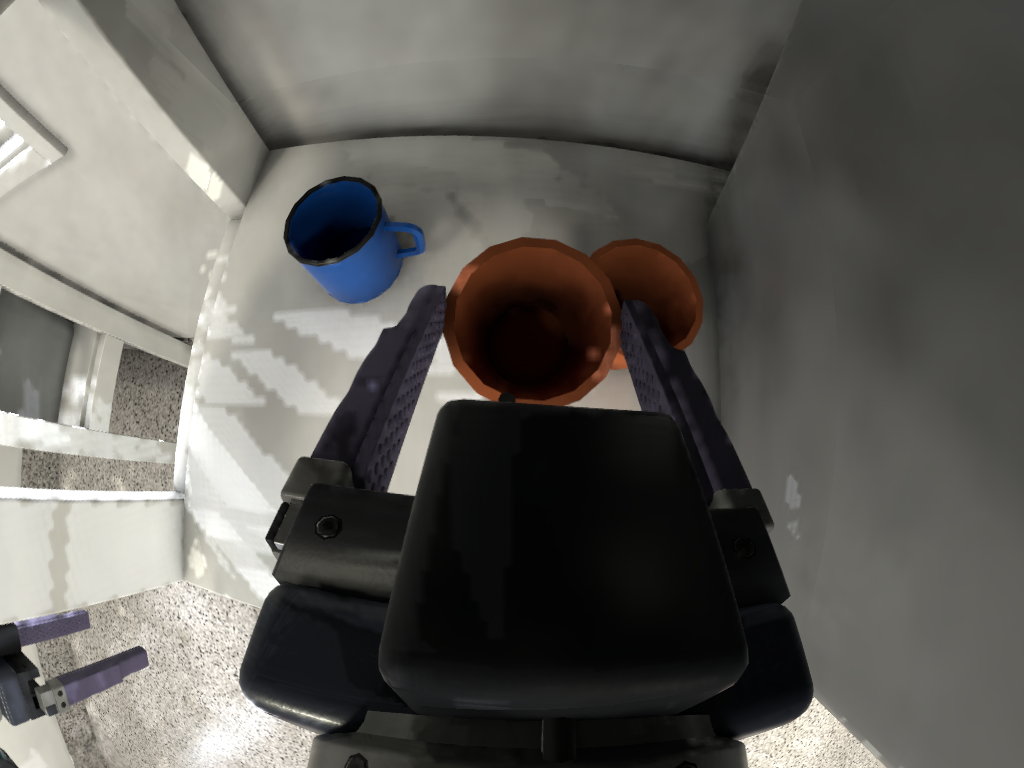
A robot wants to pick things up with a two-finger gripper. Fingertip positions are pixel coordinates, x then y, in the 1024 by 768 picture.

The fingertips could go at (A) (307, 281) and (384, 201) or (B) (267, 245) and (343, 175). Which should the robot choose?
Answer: A

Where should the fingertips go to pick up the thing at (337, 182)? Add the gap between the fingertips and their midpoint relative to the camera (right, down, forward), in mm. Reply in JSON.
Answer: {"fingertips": [[302, 276], [395, 212]], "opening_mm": 90, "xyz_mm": [-130, -111, 298]}

